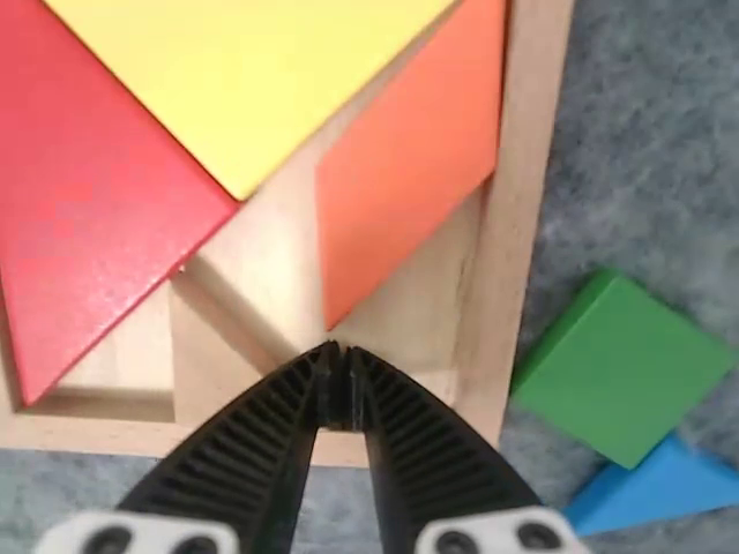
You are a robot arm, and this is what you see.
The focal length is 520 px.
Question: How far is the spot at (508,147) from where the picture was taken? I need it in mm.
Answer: I'd say 100 millimeters.

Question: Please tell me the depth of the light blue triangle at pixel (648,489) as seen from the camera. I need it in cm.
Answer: 12.4 centimeters, roughly.

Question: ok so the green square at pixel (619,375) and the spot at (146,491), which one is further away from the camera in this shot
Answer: That would be the green square at pixel (619,375).

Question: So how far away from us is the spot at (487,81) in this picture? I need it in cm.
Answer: The spot at (487,81) sits about 9.6 centimeters away.

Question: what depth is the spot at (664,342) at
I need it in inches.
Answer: Somewhere near 4.4 inches.

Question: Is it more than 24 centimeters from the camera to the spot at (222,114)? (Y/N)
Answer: N

